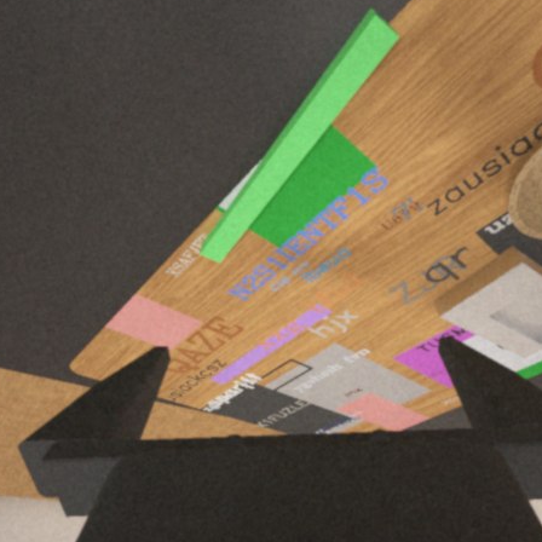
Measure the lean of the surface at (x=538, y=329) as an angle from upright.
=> approximately 90°
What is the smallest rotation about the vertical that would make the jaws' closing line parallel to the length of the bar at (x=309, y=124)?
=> approximately 53°
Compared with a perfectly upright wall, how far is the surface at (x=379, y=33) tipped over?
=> approximately 90°
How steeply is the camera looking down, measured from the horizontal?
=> approximately 43°
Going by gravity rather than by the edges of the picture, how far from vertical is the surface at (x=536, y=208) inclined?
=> approximately 40°
